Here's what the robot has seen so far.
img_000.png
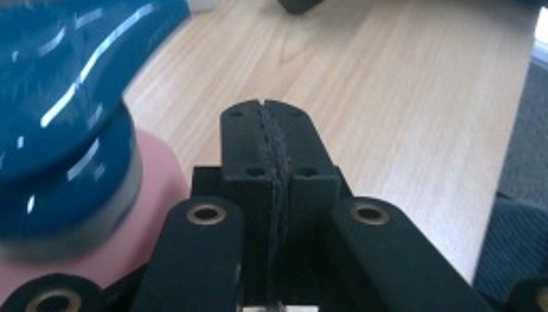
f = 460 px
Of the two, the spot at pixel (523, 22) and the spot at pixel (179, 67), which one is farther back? the spot at pixel (523, 22)
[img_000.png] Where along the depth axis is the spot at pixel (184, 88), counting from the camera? 244 millimeters
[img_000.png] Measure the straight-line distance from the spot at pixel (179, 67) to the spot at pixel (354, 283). 205 millimeters
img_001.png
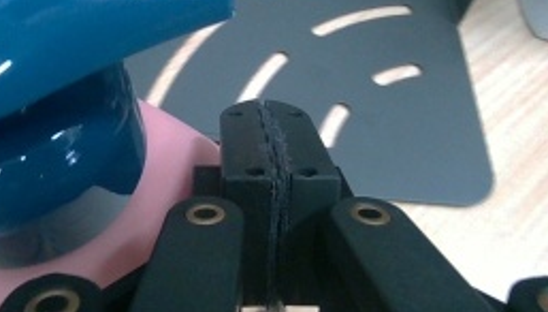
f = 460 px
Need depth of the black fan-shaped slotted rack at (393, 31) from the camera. 245 millimeters
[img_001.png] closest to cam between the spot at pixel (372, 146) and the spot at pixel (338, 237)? the spot at pixel (338, 237)
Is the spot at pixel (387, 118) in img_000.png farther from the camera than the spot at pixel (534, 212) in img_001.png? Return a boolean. true
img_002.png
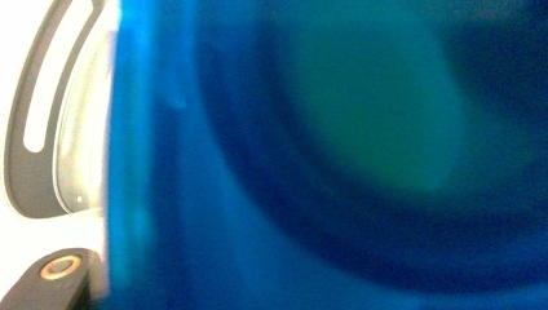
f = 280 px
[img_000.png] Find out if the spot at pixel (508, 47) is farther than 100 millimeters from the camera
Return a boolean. true
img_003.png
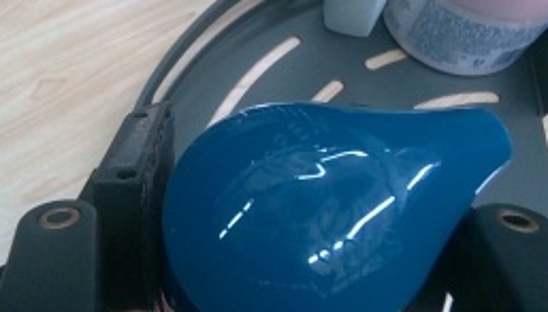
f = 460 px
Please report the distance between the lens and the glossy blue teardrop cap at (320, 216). 73 millimeters
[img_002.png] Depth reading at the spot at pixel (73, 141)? 201 millimeters
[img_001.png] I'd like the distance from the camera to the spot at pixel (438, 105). 224 millimeters
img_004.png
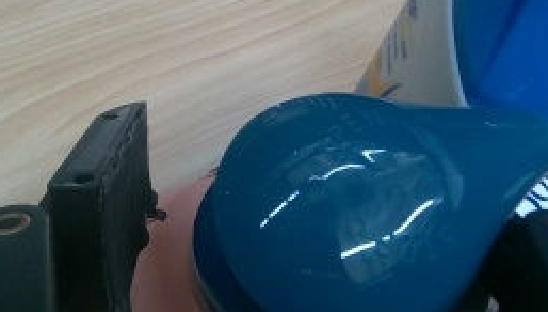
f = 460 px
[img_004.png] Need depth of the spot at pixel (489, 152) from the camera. 75 millimeters
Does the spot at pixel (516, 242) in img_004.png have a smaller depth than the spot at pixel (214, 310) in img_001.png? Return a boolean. false
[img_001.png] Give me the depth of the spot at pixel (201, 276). 61 millimeters
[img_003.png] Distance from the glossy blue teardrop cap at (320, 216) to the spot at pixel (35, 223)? 44 millimeters
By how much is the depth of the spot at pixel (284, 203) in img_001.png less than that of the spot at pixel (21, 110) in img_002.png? 89 millimeters
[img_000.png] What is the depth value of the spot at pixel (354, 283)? 67 millimeters
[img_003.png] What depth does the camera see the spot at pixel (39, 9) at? 274 millimeters
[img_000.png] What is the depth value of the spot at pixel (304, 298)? 88 millimeters
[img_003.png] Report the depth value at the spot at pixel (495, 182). 264 millimeters
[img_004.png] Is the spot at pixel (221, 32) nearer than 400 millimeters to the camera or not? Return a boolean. true
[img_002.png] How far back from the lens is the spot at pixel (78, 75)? 207 millimeters
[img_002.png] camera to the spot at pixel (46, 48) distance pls 183 millimeters
